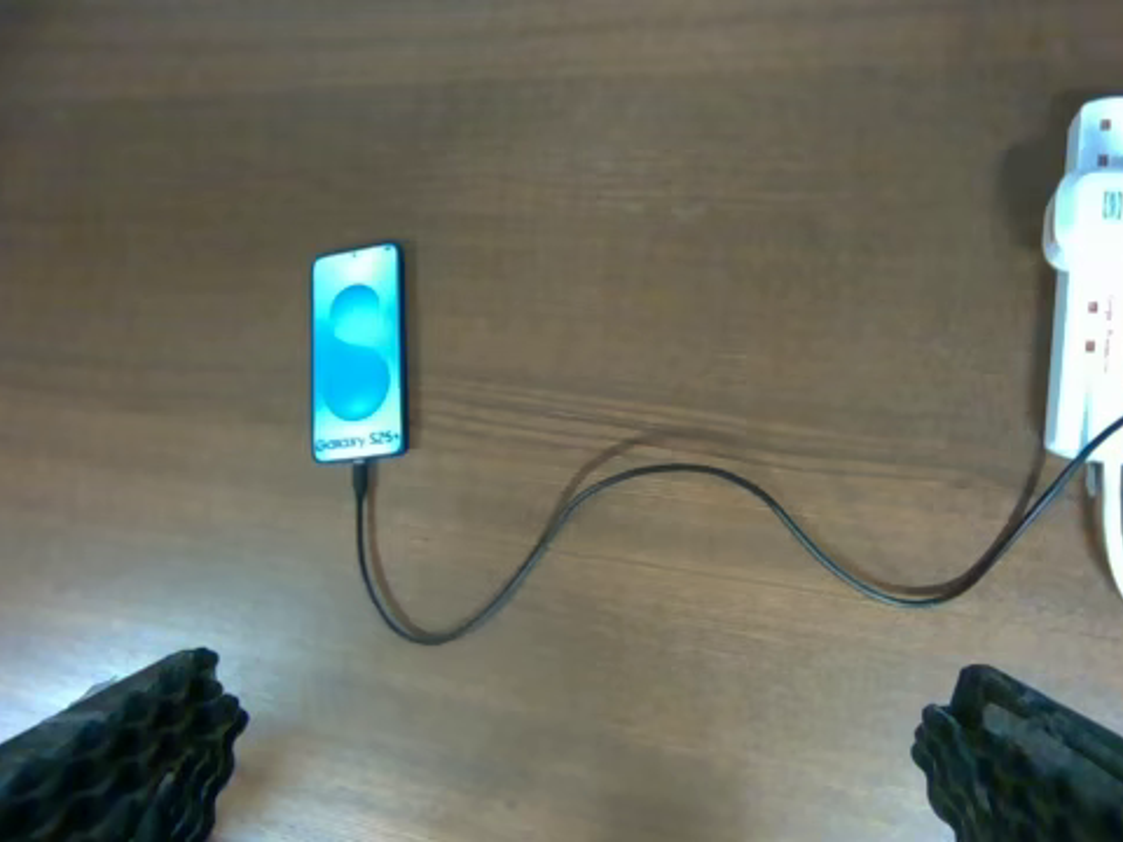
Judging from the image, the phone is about 15.9 cm long.
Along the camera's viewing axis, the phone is 56.5 cm out.
